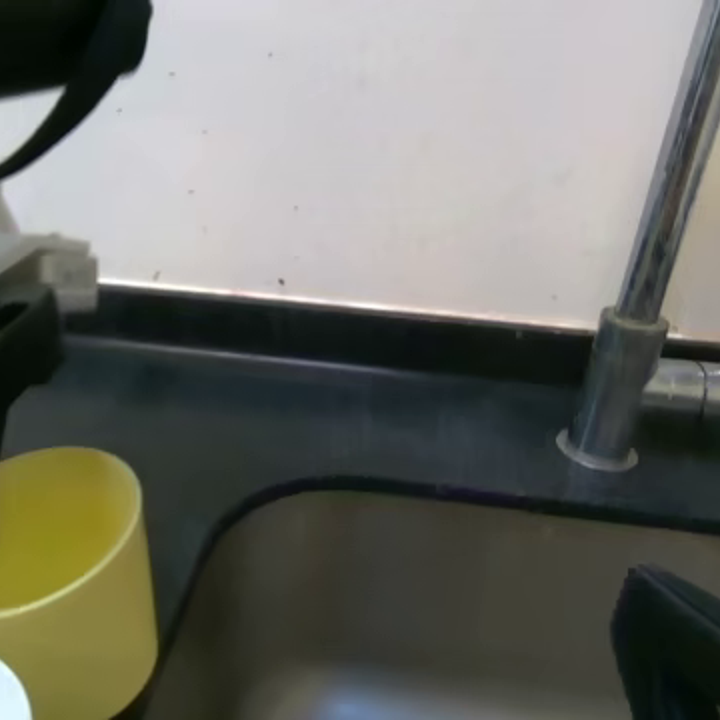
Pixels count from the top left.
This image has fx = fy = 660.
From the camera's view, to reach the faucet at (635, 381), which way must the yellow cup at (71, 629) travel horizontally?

right

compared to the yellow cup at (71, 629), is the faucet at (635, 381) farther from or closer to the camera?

farther

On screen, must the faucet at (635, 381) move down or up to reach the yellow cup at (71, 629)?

down

